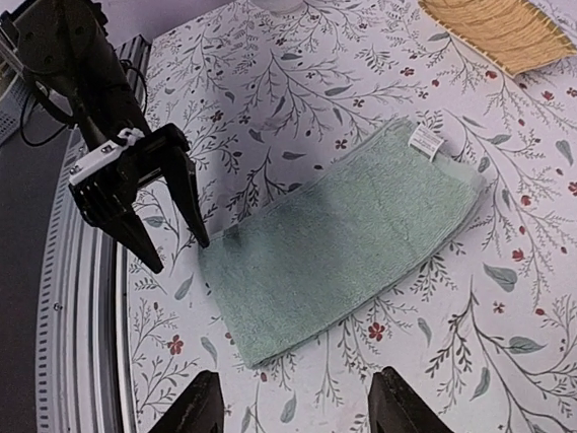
Operator: Is the surface at 122,137 at less than 0.5 m from the camera?
A) Yes
B) No
Robot: A
Operator: Is the surface at 216,246 at less than 0.1 m from the camera?
A) No
B) Yes
Robot: A
Operator: Is the surface at 233,197 at less than 0.5 m from the camera?
A) Yes
B) No
Robot: A
Operator: Is the surface at 431,155 at less than 0.1 m from the camera?
A) Yes
B) No
Robot: B
Operator: Is the surface at 332,268 at less than 0.5 m from the camera?
A) No
B) Yes
Robot: B
Operator: Is the surface at 556,217 at less than 0.1 m from the camera?
A) No
B) Yes
Robot: A
Operator: Looking at this photo, what's the depth of the surface at 561,47?
A) 0.29 m
B) 1.34 m
C) 2.86 m
D) 0.63 m
Robot: A
